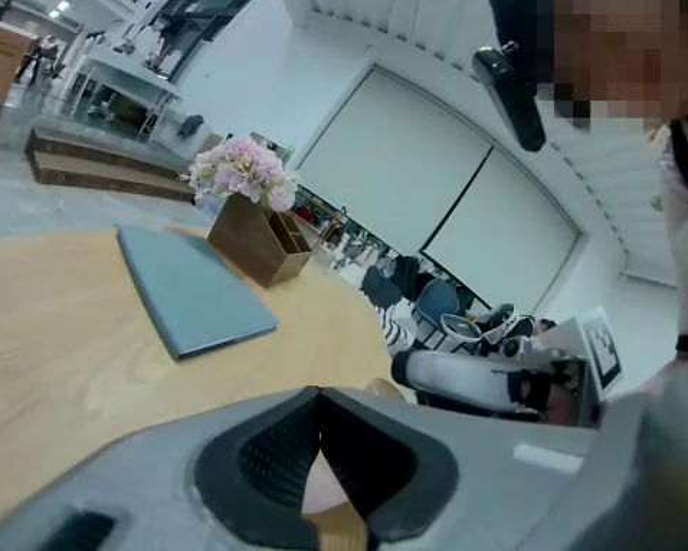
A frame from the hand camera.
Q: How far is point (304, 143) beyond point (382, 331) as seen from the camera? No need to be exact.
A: 5 feet
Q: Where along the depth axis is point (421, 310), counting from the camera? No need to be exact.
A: 7 feet
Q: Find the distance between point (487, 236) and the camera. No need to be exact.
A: 8 feet
